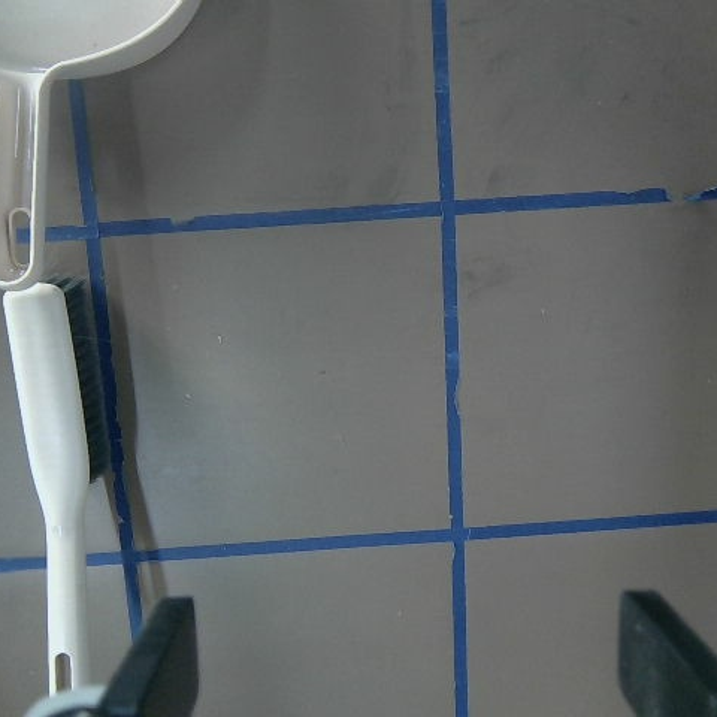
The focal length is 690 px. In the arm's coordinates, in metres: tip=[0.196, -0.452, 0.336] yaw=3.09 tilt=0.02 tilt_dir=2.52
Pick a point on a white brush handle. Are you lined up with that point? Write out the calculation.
White brush handle: pixel (36, 312)
Going straight down, the gripper lands at: (362, 390)
Gap right in the image ~ -0.201 m
Gap up in the image ~ 0.063 m
Image right, in the arm's axes = (cos(yaw), sin(yaw)) = (cos(3.09), sin(3.09)) = (-0.999, 0.052)
Image up, in the arm's axes = (-sin(yaw), cos(yaw)) = (-0.052, -0.999)
Move = gap right * image right + gap up * image up = -0.201 * (-0.999, 0.052) + 0.063 * (-0.052, -0.999) = (0.198, -0.073) m
New position = tip + move = (0.196, -0.452) + (0.198, -0.073) = (0.394, -0.525) m
Length of the move = sqrt(0.198**2 + (-0.073)**2) = 0.211 m
Lined up (within 0.02 m)? 0.211 >= 0.02, so no
